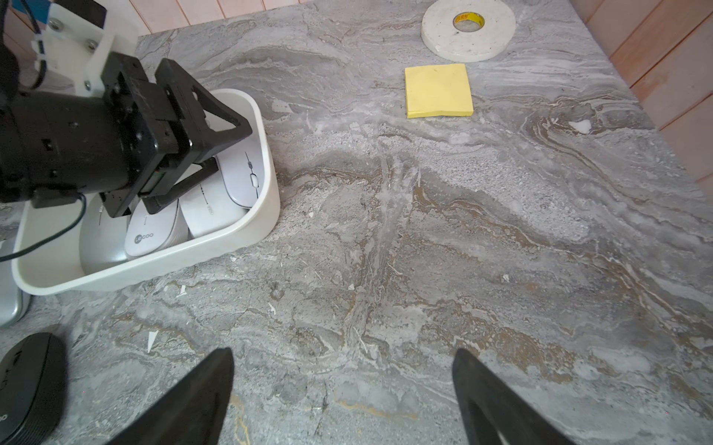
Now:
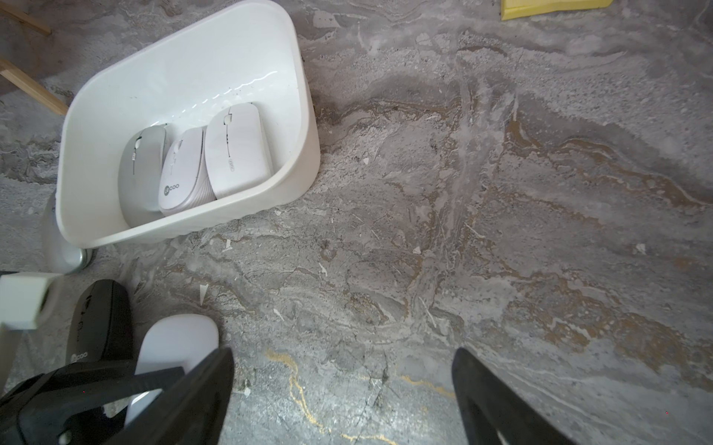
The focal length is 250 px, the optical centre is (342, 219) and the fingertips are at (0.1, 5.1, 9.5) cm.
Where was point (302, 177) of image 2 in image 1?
[264, 223]
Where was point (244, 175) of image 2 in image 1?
[219, 219]
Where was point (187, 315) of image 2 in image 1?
[131, 364]
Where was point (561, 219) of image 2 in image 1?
[454, 258]
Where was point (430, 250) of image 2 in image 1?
[362, 286]
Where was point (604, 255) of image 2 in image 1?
[483, 284]
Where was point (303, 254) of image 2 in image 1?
[254, 296]
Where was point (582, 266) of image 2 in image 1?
[470, 293]
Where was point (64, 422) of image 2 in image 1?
out of view
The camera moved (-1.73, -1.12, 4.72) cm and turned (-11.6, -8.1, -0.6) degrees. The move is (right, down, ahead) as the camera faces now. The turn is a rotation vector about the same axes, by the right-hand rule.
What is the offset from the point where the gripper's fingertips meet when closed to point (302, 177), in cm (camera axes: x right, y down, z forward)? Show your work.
Same point in image 1: (264, 223)
Lens distortion: small
With the camera's turn undone = (264, 223) rotated by (11.6, 8.1, 0.6) degrees = (301, 172)
Parallax in y = 172 - 177 = -5 px, too small to triangulate
Estimated depth ≈ 20.1 cm
Right of the camera ≈ -3.2 cm
Down from the camera ≈ -3.1 cm
From the fingertips = (right, down, depth) - fingertips = (-3.2, -3.1, 20.1) - (0.1, 5.1, 9.5) = (-3.3, -8.2, 10.6) cm
Would the fingertips close on that exact spot? no
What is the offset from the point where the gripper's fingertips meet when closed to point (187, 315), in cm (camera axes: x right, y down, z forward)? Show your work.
Same point in image 1: (131, 364)
Lens distortion: small, but non-square pixels can throw off triangulation
Estimated depth ≈ 23.9 cm
Right of the camera ≈ -14.8 cm
Down from the camera ≈ 8.6 cm
From the fingertips = (right, down, depth) - fingertips = (-14.8, 8.6, 23.9) - (0.1, 5.1, 9.5) = (-14.9, 3.5, 14.4) cm
Would the fingertips close on that exact spot? no
